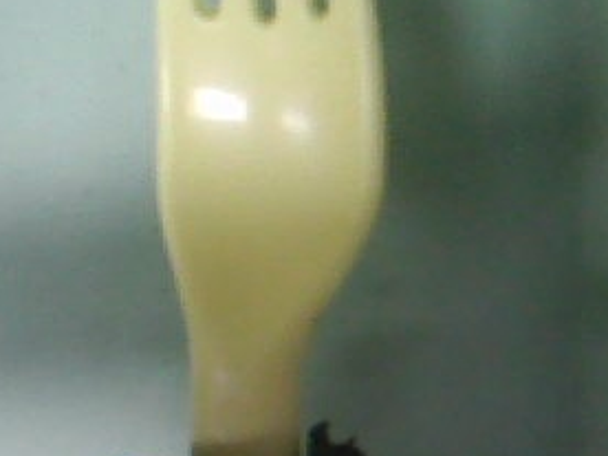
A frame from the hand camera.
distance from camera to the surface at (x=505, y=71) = 13.4 cm
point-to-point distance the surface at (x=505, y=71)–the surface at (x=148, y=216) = 4.8 cm
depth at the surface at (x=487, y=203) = 13.7 cm
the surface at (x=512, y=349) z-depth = 14.0 cm
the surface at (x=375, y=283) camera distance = 13.9 cm
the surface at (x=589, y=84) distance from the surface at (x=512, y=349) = 3.4 cm
